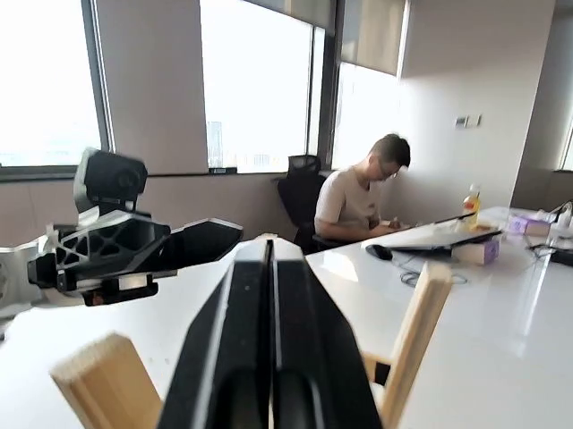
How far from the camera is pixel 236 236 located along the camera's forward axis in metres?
0.179

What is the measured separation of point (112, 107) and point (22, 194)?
51.0 centimetres

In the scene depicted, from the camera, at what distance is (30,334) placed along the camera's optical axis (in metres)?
0.498

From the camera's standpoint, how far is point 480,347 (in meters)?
0.471

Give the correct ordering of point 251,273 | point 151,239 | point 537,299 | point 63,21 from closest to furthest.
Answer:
point 251,273 → point 151,239 → point 537,299 → point 63,21

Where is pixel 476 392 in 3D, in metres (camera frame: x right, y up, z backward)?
(0.278, -0.227, -0.379)

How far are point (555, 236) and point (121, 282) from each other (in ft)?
4.897

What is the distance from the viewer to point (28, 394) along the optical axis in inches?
14.75

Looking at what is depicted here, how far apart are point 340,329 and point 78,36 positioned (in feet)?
5.247

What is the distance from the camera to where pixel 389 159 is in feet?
4.218

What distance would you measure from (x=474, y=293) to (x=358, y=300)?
29.4cm

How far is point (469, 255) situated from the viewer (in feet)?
2.774

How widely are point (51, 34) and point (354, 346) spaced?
1.607 meters

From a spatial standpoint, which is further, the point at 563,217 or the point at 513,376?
the point at 563,217

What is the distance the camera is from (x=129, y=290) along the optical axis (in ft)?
0.604

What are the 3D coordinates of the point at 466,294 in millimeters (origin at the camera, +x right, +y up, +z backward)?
(451, -153, -652)

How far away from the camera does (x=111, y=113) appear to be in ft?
3.968

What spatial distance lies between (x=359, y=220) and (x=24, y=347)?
136.3 centimetres

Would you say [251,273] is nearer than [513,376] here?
Yes

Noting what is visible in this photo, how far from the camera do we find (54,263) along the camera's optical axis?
0.173m

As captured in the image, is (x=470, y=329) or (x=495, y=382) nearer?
(x=495, y=382)

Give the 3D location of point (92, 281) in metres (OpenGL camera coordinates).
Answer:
(-0.118, -0.033, -0.173)

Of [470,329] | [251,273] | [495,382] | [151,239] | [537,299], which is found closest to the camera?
[251,273]
